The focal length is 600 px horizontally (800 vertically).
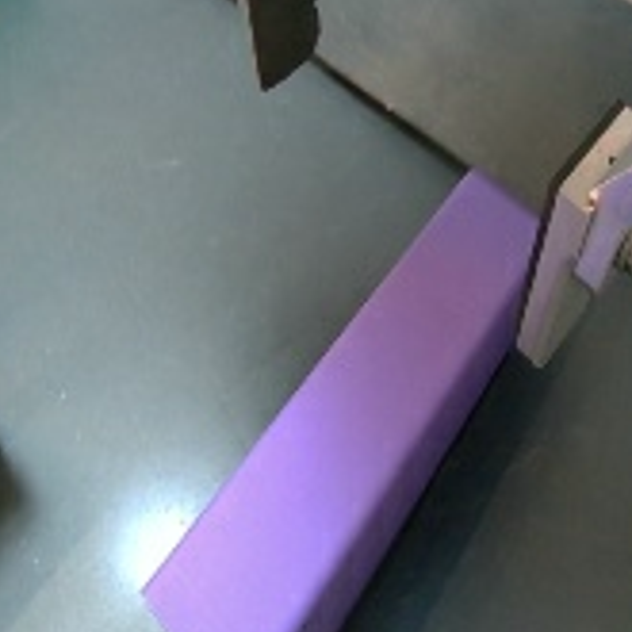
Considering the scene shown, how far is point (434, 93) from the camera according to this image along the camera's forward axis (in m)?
0.291

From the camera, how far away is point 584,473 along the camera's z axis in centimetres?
17.5

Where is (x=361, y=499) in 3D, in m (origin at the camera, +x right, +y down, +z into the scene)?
(0.013, 0.037, 0.163)

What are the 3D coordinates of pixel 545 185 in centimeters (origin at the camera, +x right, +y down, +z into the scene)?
(10.6, -4.5, 26.7)

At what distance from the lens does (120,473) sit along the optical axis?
0.760ft

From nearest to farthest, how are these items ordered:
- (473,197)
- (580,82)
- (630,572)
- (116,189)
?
(630,572) → (473,197) → (580,82) → (116,189)

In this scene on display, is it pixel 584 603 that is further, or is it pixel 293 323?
pixel 293 323

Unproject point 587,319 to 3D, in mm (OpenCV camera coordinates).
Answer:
(104, 1, 219)

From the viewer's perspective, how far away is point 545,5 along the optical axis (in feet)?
0.852

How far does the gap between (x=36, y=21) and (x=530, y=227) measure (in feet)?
0.973

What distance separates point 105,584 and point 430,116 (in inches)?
8.22

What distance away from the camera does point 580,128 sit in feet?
0.840

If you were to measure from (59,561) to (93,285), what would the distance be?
0.296 feet

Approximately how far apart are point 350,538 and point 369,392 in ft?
0.107

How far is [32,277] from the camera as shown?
272 millimetres

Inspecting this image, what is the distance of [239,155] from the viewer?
30.2cm

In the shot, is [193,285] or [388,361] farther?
[193,285]

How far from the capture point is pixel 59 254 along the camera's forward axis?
277 millimetres

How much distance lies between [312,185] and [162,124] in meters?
0.084

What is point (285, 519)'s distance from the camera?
16.1 centimetres

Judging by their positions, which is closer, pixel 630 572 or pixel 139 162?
pixel 630 572

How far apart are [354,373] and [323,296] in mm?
87

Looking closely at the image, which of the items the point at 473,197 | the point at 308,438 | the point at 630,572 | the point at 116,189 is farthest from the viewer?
the point at 116,189
